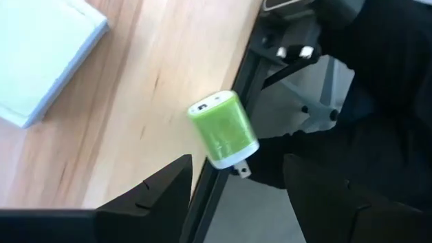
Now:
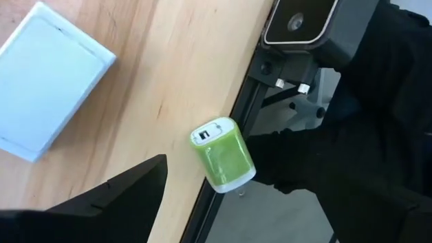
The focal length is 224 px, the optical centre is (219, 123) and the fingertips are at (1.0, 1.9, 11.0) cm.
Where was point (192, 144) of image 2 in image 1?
[189, 116]
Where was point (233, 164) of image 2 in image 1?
[233, 136]
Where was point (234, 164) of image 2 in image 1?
[234, 136]
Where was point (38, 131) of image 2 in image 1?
[27, 93]
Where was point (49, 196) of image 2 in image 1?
[42, 173]
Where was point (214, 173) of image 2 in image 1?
[213, 145]
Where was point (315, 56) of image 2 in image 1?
[317, 15]
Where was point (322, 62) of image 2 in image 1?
[325, 21]
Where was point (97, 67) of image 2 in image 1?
[87, 28]
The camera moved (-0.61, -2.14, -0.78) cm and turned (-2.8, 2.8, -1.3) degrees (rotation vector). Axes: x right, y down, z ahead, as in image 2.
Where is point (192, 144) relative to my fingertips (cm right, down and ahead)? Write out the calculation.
Match in image 1: (189, 116)
Lens distortion: small
Corrected for the turn = (189, 116) rotated by (2.8, -2.8, 1.3) degrees = (178, 104)
Shift in y = 104 − 144 = -40 px
Pixels from centre = 104 − 123 = -19 px
Depth = (focal length × move down − pixels from centre × move ahead) / shift = (224 × (-2.14) − (-19) × (-0.78)) / (-40) = (-479.36 − 14.82) / (-40) = -494.18 / (-40) = 12.4 cm
Right of the camera = (x − centre x) × depth / focal length = (192 − 219) × 12.4 / 224 = -1.5 cm
Down from the camera = (y − centre y) × depth / focal length = (144 − 123) × 12.4 / 224 = 1.2 cm
From the fingertips = (right, down, depth) − fingertips = (-1.5, 1.2, 12.4) − (1.0, 1.9, 11.0) = (-2.5, -0.7, 1.4) cm
Between the fingers? no
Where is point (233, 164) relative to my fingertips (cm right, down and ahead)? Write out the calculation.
Match in image 1: (233, 136)
Lens distortion: small
Corrected for the turn = (233, 136) rotated by (2.8, -2.8, 1.3) degrees = (222, 125)
Shift in y = 125 − 164 = -39 px
Pixels from centre = 125 − 123 = 2 px
Depth = (focal length × move down − pixels from centre × move ahead) / shift = (224 × (-2.14) − 2 × (-0.78)) / (-39) = (-479.36 − (-1.56)) / (-39) = -477.8 / (-39) = 12.3 cm
Right of the camera = (x − centre x) × depth / focal length = (233 − 219) × 12.3 / 224 = 0.8 cm
Down from the camera = (y − centre y) × depth / focal length = (164 − 123) × 12.3 / 224 = 2.3 cm
From the fingertips = (right, down, depth) − fingertips = (0.8, 2.3, 12.3) − (1.0, 1.9, 11.0) = (-0.2, 0.4, 1.3) cm
Between the fingers? maybe
